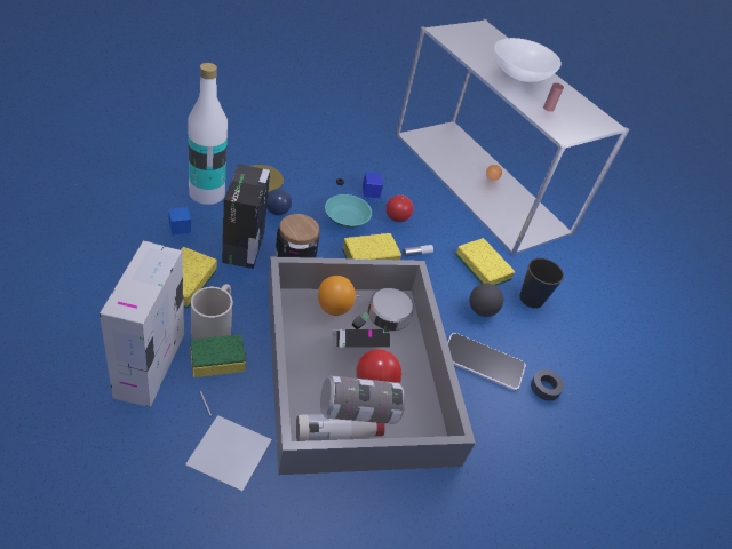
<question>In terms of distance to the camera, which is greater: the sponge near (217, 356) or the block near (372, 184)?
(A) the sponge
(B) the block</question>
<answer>B</answer>
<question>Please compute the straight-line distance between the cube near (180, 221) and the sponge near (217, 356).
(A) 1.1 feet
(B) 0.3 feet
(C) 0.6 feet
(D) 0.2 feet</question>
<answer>A</answer>
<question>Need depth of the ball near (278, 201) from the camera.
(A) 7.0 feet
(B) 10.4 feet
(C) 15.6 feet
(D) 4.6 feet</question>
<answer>D</answer>
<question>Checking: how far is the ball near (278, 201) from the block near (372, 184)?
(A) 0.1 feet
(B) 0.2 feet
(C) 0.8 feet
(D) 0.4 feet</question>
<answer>C</answer>
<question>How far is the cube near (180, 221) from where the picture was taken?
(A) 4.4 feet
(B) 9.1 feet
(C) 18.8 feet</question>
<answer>A</answer>
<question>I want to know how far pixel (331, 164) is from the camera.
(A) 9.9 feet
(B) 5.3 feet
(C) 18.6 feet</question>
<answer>B</answer>
